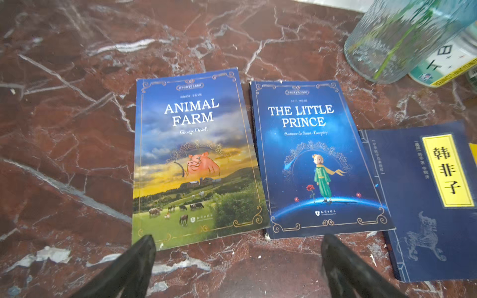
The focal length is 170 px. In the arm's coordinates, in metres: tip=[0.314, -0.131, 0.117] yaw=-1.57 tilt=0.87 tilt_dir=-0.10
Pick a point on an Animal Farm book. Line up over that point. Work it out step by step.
Animal Farm book: at (199, 199)
Going straight down, the gripper lands at: (227, 232)
Error right in the image ≈ -0.033 m
Error up in the image ≈ 0.032 m
Image right, in the arm's axes = (cos(yaw), sin(yaw)) = (cos(-1.57), sin(-1.57)) = (0.001, -1.000)
Image up, in the arm's axes = (-sin(yaw), cos(yaw)) = (1.000, 0.001)
Move = error right * image right + error up * image up = -0.033 * (0.001, -1.000) + 0.032 * (1.000, 0.001) = (0.032, 0.033) m
New position = tip + move = (0.314, -0.131) + (0.032, 0.033) = (0.346, -0.098) m
Distance to move = sqrt(0.032^2 + 0.033^2) = 0.046 m
Lined up before moving (within 0.02 m)? 0.046 >= 0.02, so no
